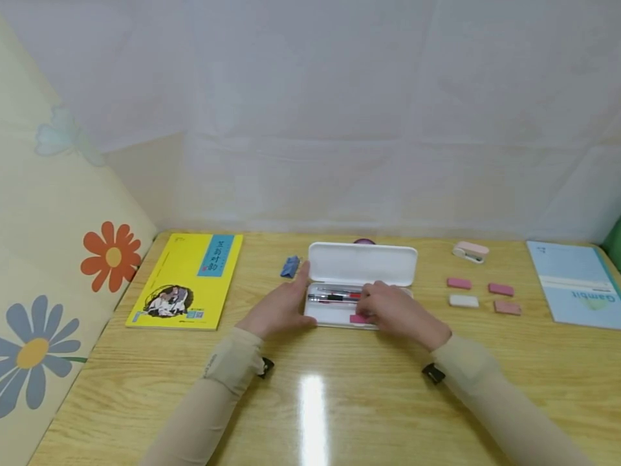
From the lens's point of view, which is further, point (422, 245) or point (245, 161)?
point (422, 245)

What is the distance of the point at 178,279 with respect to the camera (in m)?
0.64

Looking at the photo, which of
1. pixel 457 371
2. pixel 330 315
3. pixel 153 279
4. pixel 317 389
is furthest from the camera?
pixel 153 279

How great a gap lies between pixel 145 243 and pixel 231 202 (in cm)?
21.8

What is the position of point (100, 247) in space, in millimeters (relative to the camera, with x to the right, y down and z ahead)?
(-371, 28, 572)

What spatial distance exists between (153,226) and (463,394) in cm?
67.3

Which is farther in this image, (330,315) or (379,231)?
(379,231)

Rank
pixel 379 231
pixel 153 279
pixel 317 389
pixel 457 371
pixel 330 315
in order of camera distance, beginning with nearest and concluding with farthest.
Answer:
pixel 457 371
pixel 317 389
pixel 330 315
pixel 153 279
pixel 379 231

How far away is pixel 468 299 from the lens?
59.5 centimetres

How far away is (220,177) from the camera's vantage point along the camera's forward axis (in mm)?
628

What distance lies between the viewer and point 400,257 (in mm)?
589

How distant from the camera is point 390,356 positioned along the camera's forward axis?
0.53 meters

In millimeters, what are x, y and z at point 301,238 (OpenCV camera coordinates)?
(-19, 13, 716)

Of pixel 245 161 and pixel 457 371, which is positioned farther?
pixel 245 161

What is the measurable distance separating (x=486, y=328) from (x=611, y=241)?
14.65 inches

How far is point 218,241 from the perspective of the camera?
0.70 metres

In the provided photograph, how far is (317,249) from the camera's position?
59.6 centimetres

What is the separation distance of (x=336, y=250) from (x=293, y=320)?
166 millimetres

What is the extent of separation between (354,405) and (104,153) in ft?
1.96

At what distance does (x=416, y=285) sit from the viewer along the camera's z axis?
2.064 feet

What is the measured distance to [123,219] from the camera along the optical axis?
0.62 metres

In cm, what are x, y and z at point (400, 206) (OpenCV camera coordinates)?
(18.7, -6.0, 64.6)

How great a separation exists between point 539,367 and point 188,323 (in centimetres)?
60.4
